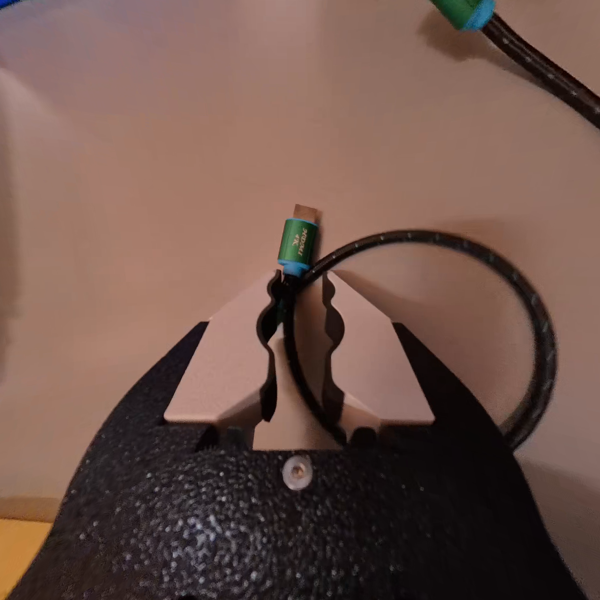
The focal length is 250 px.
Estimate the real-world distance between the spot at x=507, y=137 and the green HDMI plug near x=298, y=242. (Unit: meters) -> 0.123 m
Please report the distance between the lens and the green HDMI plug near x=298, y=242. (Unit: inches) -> 5.8 in
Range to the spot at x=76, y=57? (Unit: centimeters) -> 20.4 cm
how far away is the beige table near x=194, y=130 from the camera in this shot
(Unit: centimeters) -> 17.8 cm
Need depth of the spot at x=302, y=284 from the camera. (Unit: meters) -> 0.156 m
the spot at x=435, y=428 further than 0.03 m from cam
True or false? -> true
